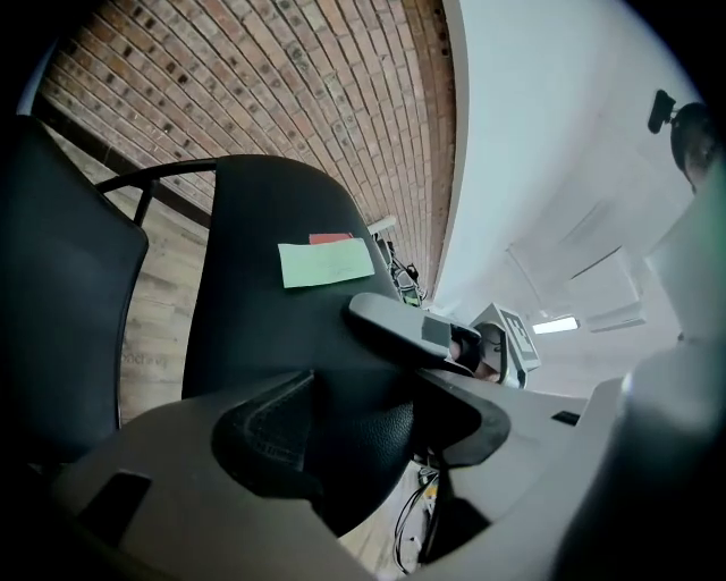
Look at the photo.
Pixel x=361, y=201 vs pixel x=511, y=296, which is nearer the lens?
Pixel x=361, y=201.
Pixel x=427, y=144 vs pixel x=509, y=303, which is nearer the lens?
Pixel x=427, y=144.
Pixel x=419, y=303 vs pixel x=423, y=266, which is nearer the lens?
Pixel x=419, y=303.
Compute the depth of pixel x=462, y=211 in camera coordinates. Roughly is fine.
Roughly 1.1 metres.
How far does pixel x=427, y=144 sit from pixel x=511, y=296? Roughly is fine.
Roughly 3.4 metres.
